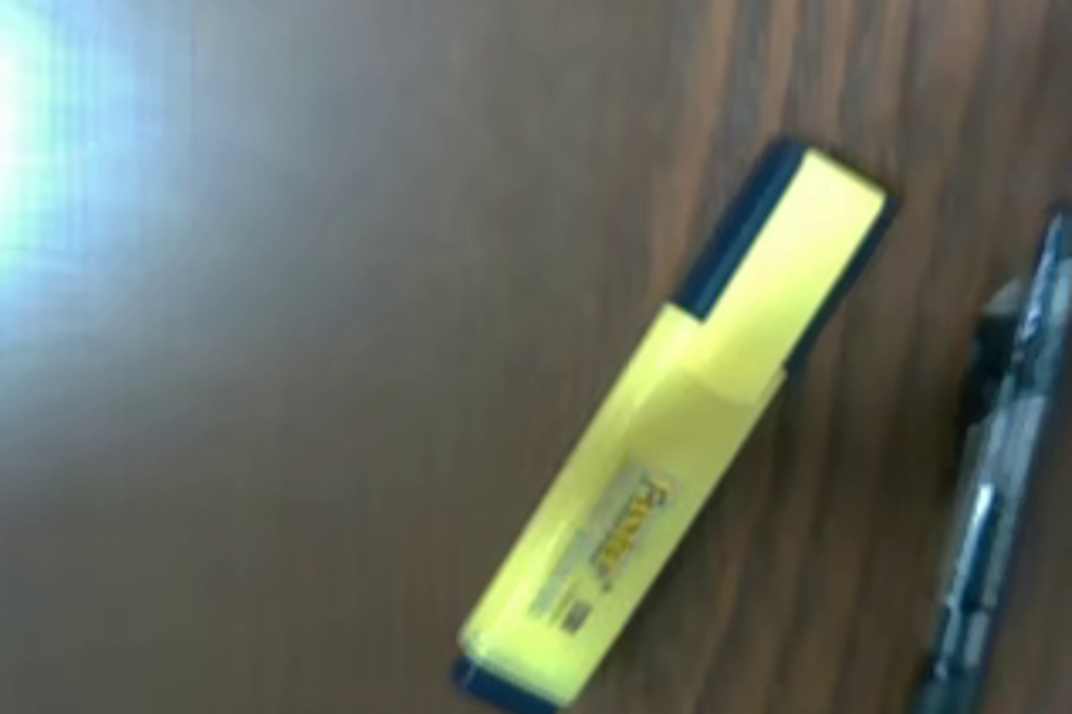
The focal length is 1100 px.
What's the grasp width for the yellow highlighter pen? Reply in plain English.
About 2.5cm, judging by the image.

